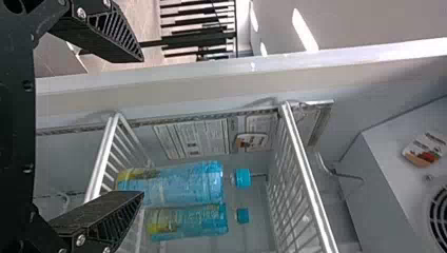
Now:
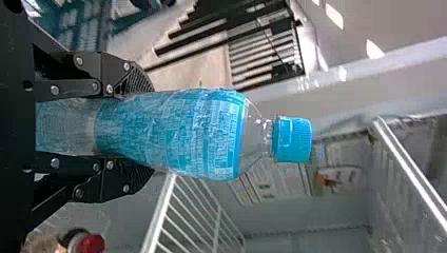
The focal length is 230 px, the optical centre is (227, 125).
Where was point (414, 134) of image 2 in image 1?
[306, 115]
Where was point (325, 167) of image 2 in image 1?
[243, 132]
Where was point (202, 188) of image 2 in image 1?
[136, 145]
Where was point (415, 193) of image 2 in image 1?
[296, 159]
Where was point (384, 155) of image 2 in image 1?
[284, 129]
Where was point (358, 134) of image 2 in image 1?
[271, 111]
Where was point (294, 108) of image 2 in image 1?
[226, 85]
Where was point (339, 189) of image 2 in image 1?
[251, 149]
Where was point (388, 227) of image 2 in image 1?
[279, 177]
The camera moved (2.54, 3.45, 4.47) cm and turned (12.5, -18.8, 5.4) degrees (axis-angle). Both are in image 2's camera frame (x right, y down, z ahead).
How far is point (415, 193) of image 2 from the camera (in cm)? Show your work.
Match in image 1: (296, 159)
Lens distortion: small
With the camera's turn undone = (296, 159) rotated by (-12.5, 18.8, -5.4) degrees = (406, 212)
Shift in y = 212 - 193 = 19 px
Pixels from centre = 212 - 125 = 87 px
Depth = (focal length × move down - pixels from centre × move ahead) / shift = (230 × 3.45 - 87 × 4.47) / 19 = (793.5 - 388.89) / 19 = 404.61 / 19 = 21.3 cm
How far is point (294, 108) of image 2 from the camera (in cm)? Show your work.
Match in image 1: (226, 85)
Lens distortion: small
With the camera's turn undone = (226, 85) rotated by (-12.5, 18.8, -5.4) degrees = (302, 132)
Shift in y = 132 - 108 = 24 px
Pixels from centre = 132 - 125 = 7 px
Depth = (focal length × move down - pixels from centre × move ahead) / shift = (230 × 3.45 - 7 × 4.47) / 24 = (793.5 - 31.29) / 24 = 762.21 / 24 = 31.8 cm
